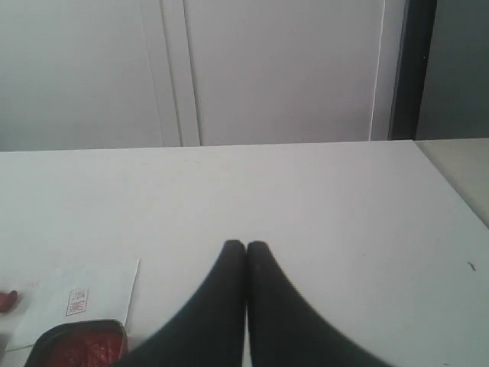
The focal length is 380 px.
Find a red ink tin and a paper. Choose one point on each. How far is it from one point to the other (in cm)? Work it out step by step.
Red ink tin: pixel (77, 345), depth ≈ 36.1 cm
Paper: pixel (80, 300), depth ≈ 41.9 cm
Gap across the image ≈ 3.1 cm
Depth gap = 41.9 − 36.1 = 5.8 cm
Distance = √(gap across the image² + depth gap²) = √(3.1² + 5.8²) = 6.6 cm
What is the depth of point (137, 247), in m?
0.492
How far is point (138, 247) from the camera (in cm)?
49.1
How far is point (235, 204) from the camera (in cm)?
56.2
